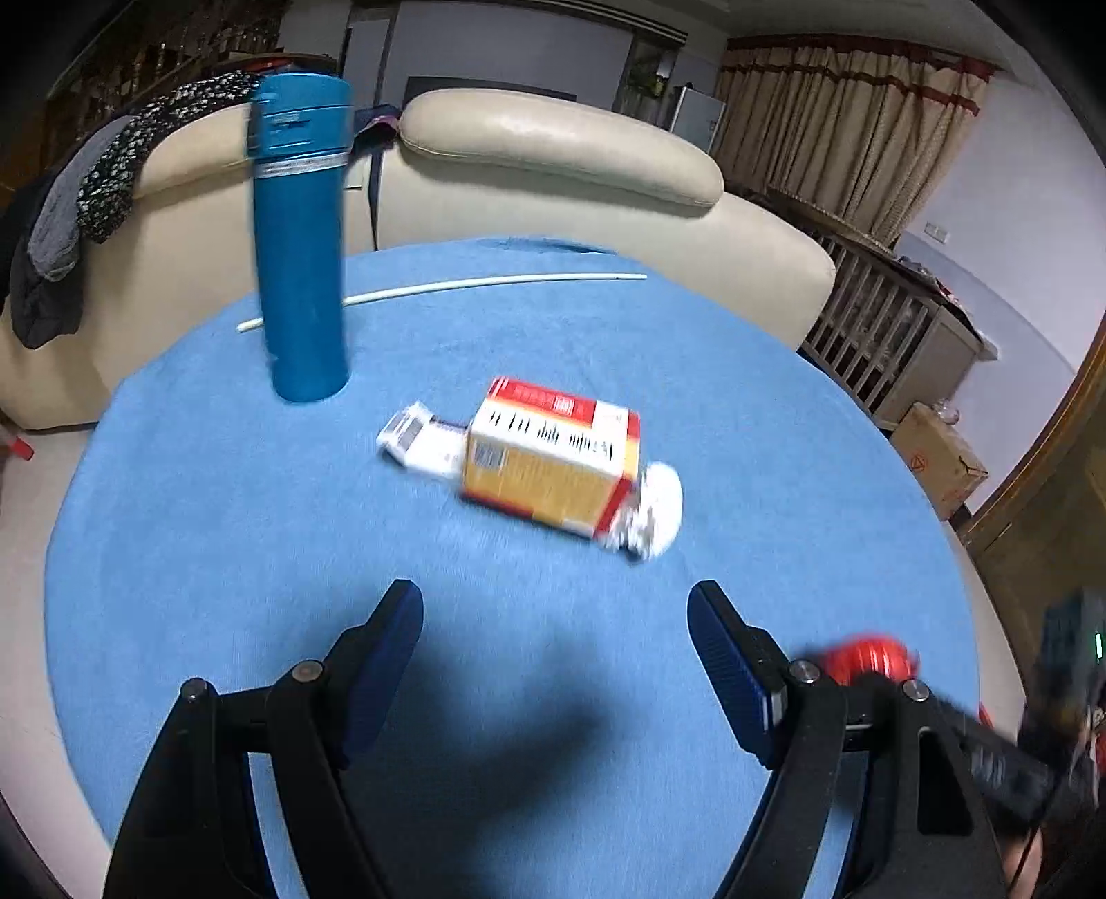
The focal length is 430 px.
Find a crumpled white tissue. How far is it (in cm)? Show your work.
Pixel: (654, 512)
Edge pixels: (628, 551), (678, 475)
Size in pixels = sqrt((678 - 628)**2 + (551 - 475)**2) = 91 px
Physical size ~ 5.1 cm
Depth = focal length * physical size / size in pixels = 430 * 5.1 / 91 = 24.1 cm
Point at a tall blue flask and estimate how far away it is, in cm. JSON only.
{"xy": [301, 243], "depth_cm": 19.4}
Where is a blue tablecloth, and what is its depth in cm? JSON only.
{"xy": [208, 526], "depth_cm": 18.5}
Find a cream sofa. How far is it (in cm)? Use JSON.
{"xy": [554, 160], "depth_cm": 48.7}
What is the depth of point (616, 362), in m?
0.395
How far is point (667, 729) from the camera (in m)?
0.173
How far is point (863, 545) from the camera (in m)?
0.295
